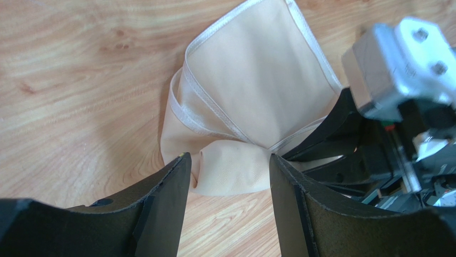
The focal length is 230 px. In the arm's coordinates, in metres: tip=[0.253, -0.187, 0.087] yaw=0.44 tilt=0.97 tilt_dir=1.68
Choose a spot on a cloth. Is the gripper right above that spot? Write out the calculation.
Cloth: at (255, 88)
Where the gripper would land: (205, 154)
Error right in the image: about 0.067 m
Error up in the image: about 0.067 m
Image right, in the arm's axes = (cos(yaw), sin(yaw)) = (cos(0.44), sin(0.44)) = (0.905, 0.426)
Image up, in the arm's axes = (-sin(yaw), cos(yaw)) = (-0.426, 0.905)
Move = error right * image right + error up * image up = 0.067 * (0.905, 0.426) + 0.067 * (-0.426, 0.905) = (0.032, 0.089) m
New position = tip + move = (0.253, -0.187) + (0.032, 0.089) = (0.285, -0.098) m
Distance to move = sqrt(0.032^2 + 0.089^2) = 0.095 m
Lined up (within 0.02 m)? 0.095 >= 0.02, so no
